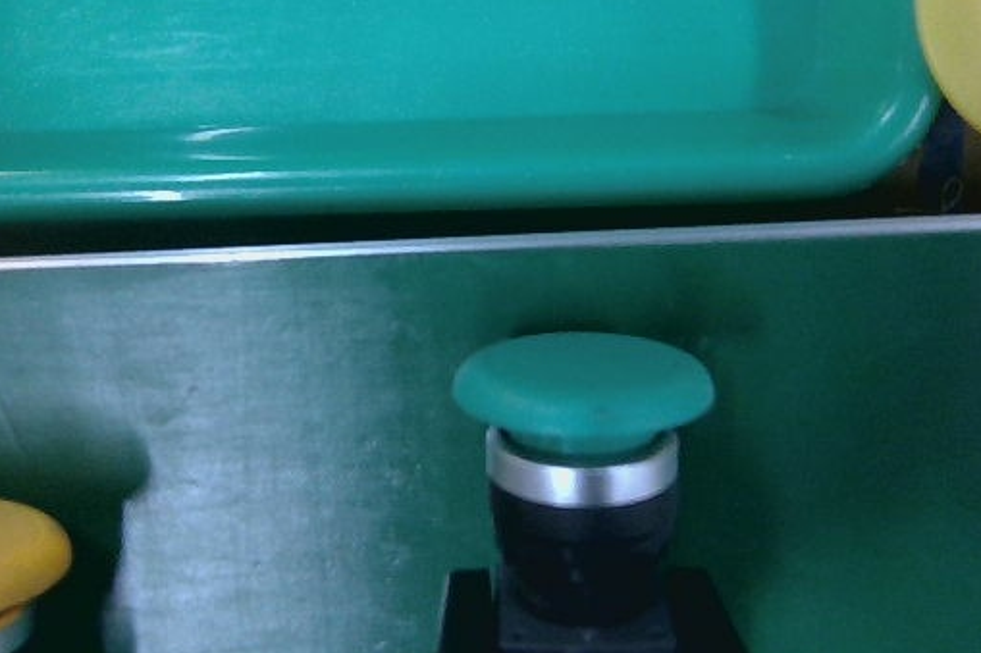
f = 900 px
How long is the green button seen at [573, 393]? Reply in plain English.
Along its longest axis, the green button seen at [573, 393] measures 40 millimetres.

